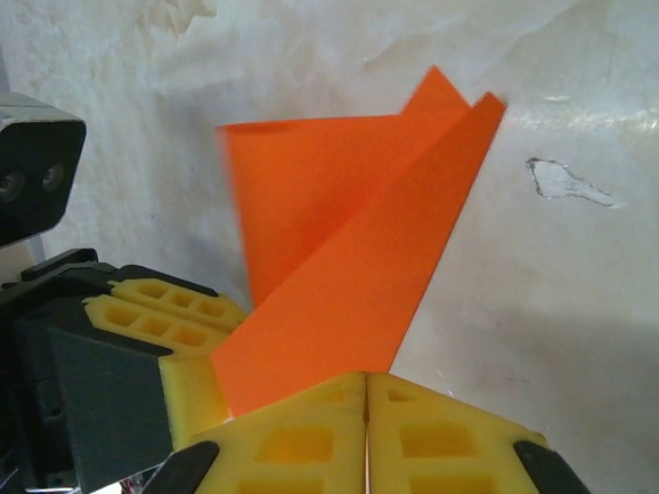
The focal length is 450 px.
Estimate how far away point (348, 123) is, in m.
0.120
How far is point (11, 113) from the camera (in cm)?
13.0
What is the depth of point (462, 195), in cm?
9.9
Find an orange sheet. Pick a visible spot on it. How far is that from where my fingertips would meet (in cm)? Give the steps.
Where the fingertips would meet: at (368, 394), depth ~ 9.3 cm
Orange sheet: at (350, 202), depth ~ 12.6 cm
Ahead = object depth - fingertip depth = 12.6 - 9.3 = 3.3 cm
Right of the fingertips ~ -0.5 cm
Down from the fingertips ~ -4.2 cm
Straight-line distance = sqrt(ahead**2 + right**2 + down**2) = sqrt(3.3**2 + (-0.5)**2 + (-4.2)**2) = 5.4 cm
